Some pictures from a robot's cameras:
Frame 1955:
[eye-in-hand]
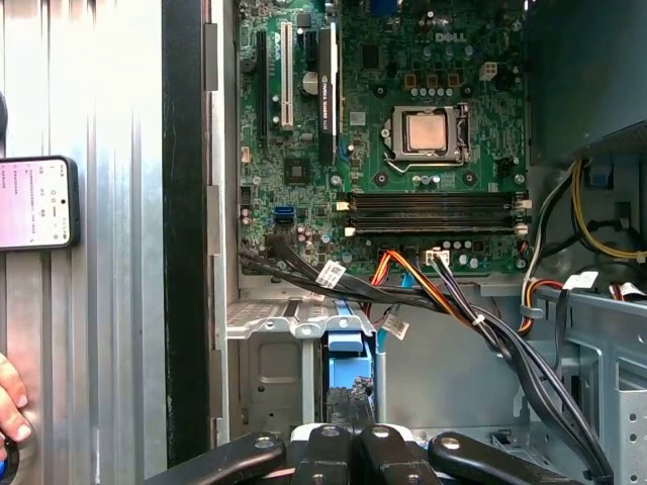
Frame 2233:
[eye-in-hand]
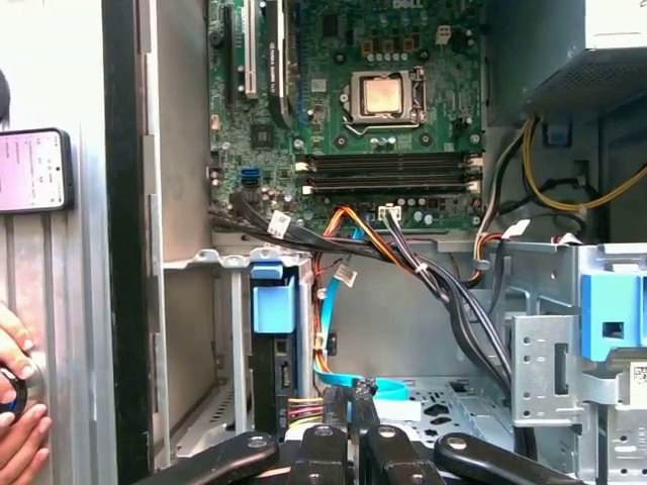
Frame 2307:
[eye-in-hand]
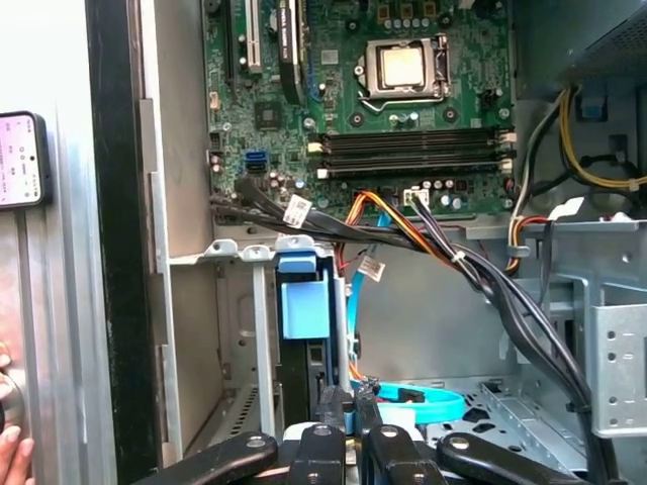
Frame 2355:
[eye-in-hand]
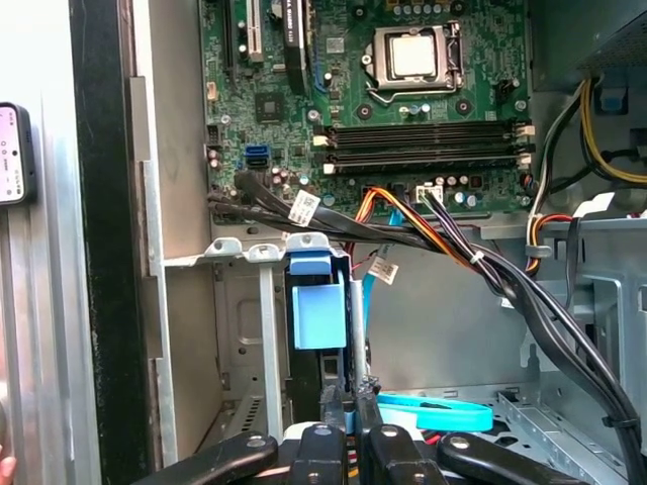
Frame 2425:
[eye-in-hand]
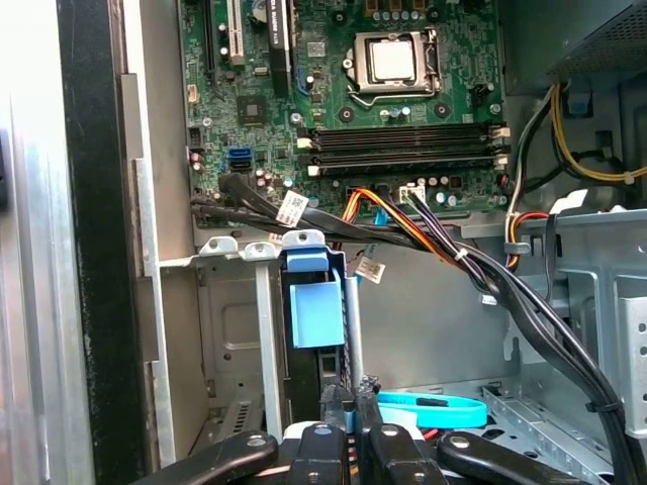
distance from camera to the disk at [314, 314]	6.4 inches
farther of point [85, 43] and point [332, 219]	point [332, 219]
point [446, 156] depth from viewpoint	11.8 inches
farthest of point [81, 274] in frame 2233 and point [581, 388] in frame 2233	point [81, 274] in frame 2233
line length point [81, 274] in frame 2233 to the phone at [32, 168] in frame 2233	4.3 inches
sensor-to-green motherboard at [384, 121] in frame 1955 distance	13.3 inches
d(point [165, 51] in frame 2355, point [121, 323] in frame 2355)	6.6 inches
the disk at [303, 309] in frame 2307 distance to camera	7.3 inches
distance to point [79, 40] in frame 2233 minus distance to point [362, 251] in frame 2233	3.1 inches
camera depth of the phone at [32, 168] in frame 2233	14.9 inches
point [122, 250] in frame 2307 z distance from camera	6.6 inches
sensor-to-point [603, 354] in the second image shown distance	8.0 inches
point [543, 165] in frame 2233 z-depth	14.2 inches
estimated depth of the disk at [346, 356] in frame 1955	7.8 inches
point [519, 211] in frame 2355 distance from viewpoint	12.2 inches
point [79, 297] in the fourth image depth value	12.6 inches
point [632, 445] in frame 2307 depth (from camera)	8.0 inches
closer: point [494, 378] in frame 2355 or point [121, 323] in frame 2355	point [121, 323] in frame 2355
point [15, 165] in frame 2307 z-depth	12.9 inches
